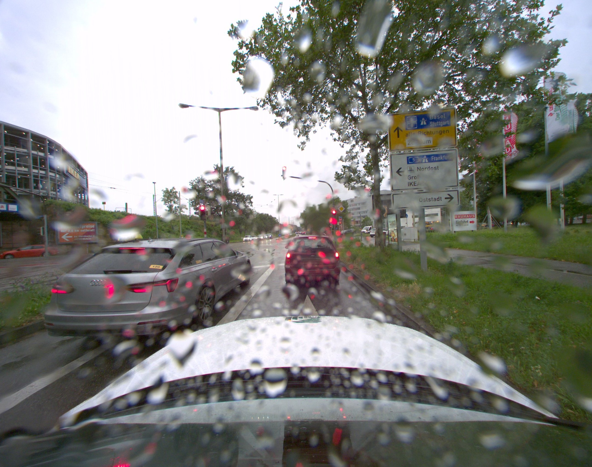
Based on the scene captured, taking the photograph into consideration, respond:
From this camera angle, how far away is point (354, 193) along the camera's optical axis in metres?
7.26

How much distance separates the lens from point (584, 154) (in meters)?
8.15

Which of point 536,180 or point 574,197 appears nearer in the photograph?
point 574,197

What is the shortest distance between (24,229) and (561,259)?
47.1 metres

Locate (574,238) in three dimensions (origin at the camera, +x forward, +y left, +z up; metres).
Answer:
(11.90, -14.73, -0.33)

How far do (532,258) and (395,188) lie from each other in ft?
23.0

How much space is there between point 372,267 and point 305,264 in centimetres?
281

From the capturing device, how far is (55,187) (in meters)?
70.5

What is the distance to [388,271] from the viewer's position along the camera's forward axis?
22.2 ft

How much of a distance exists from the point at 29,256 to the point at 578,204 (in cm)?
4177

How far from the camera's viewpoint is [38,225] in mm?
27577

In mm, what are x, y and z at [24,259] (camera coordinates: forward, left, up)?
(21251, 26446, -2615)

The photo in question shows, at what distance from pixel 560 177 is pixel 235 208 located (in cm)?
6250

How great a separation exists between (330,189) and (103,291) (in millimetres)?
15255

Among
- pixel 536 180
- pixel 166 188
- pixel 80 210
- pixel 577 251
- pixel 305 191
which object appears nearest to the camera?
pixel 577 251

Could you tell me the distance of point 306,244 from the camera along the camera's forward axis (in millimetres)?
6281

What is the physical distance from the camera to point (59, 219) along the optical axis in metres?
28.6

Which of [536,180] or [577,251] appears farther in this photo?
[536,180]

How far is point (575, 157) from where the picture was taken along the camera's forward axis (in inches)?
1179

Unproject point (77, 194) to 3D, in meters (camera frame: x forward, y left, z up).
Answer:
(74.28, 74.69, 12.64)

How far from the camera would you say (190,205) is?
197 feet

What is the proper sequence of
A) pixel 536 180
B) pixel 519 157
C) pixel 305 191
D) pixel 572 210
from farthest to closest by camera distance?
pixel 536 180, pixel 305 191, pixel 572 210, pixel 519 157

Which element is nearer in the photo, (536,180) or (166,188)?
(536,180)
